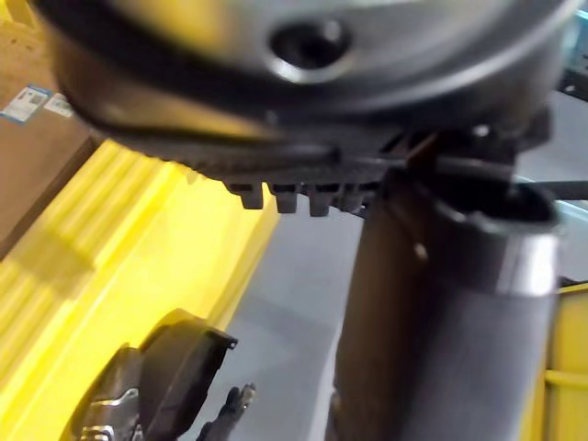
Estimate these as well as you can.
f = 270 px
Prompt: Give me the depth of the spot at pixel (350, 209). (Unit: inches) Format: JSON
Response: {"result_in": 4.5}

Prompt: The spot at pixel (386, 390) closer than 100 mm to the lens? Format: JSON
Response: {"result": true}

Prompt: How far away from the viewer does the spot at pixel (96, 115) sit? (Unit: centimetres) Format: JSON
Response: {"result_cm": 5.3}

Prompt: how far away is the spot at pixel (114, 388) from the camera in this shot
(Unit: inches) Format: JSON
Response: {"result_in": 6.9}

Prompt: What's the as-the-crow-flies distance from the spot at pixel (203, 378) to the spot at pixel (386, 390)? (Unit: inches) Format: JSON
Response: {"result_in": 7.9}

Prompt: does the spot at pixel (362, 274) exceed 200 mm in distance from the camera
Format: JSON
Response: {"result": false}

